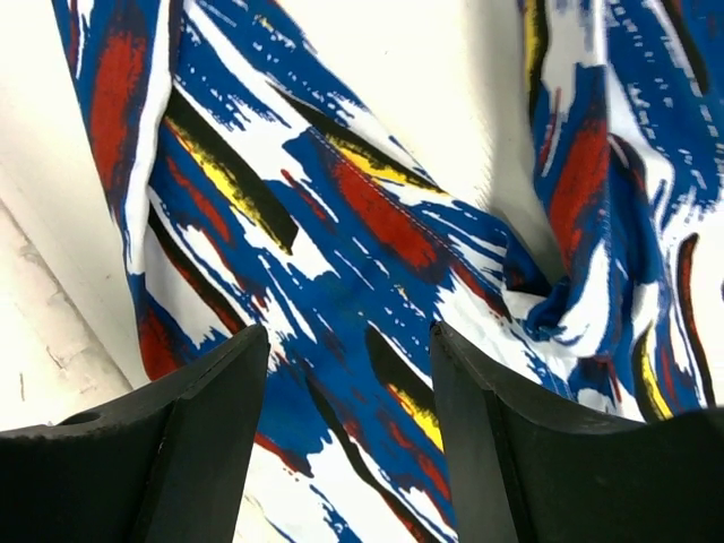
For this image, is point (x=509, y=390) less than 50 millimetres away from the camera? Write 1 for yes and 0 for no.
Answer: 0
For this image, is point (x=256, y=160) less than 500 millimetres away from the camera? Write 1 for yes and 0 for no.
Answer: 1
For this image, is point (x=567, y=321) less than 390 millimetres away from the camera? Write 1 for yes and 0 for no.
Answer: 1
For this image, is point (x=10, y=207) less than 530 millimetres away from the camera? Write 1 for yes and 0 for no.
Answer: 1
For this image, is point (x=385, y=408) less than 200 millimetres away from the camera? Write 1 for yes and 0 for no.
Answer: 0
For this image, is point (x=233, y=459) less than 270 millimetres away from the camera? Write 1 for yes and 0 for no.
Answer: 1
